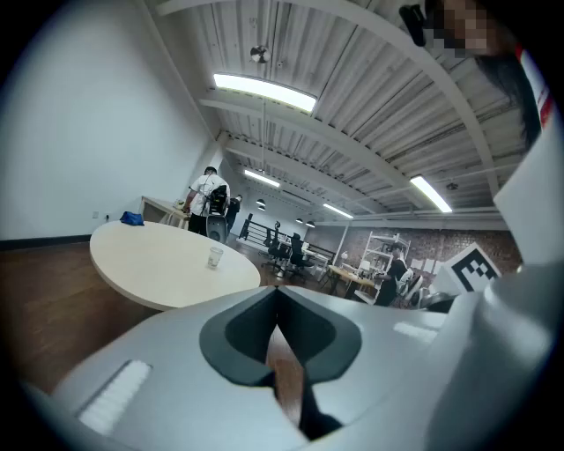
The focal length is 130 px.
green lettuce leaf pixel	not in frame
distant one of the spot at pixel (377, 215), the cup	the spot at pixel (377, 215)
